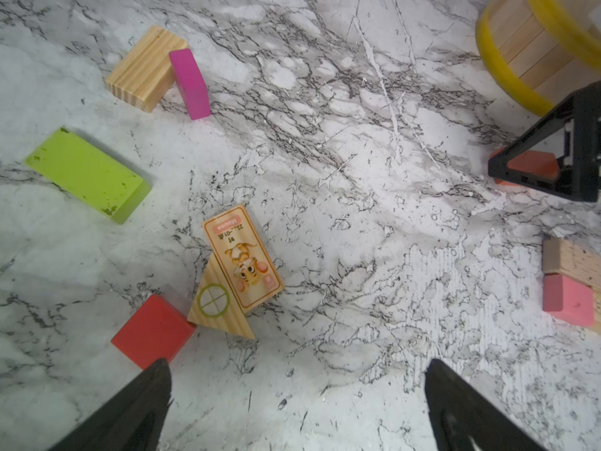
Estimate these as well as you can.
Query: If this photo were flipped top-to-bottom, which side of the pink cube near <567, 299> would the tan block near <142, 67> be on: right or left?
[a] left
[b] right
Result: a
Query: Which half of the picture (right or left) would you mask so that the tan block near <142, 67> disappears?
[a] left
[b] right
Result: a
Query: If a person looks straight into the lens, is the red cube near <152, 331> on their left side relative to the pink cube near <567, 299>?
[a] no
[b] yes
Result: a
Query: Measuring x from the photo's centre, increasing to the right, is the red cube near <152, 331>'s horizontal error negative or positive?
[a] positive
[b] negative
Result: b
